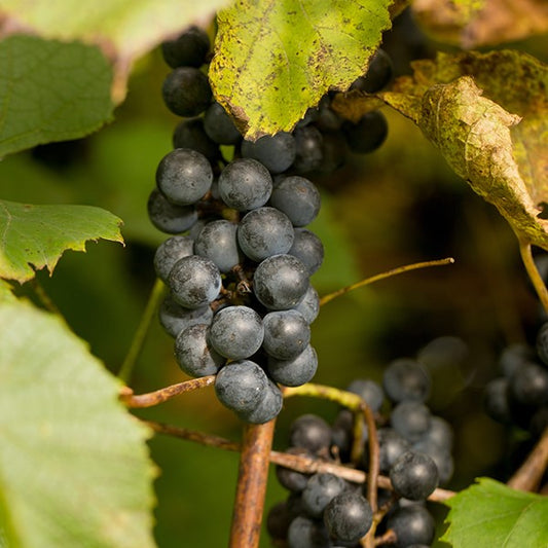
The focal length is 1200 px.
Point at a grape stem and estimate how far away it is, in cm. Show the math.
Position in the image: (285, 459)
Opposite edges: (140, 418), (451, 496)
Span in the image = √((451 − 140)² + (496 − 418)²) = 321 px
True span ≈ 9.8 cm
Depth = focal length × true span ÷ span in the image = 1200 × 9.8 ÷ 321 = 36.6 cm
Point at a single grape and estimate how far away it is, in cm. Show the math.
Position in the image: (184, 176)
Opposite edges: (174, 203), (193, 150)
Span in the image = √((193 − 174)² + (203 − 150)²) = 56 px
True span ≈ 1.6 cm
Depth = focal length × true span ÷ span in the image = 1200 × 1.6 ÷ 56 = 34.3 cm
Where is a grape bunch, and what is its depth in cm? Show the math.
Position in the image: (397, 454)
Opposite edges: (290, 547), (430, 378)
Span in the image = √((430 − 290)² + (547 − 378)²) = 219 px
True span ≈ 6.8 cm
Depth = focal length × true span ÷ span in the image = 1200 × 6.8 ÷ 219 = 37.3 cm
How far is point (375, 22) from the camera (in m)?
0.329
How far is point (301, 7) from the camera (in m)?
0.327
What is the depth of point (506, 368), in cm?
41.7
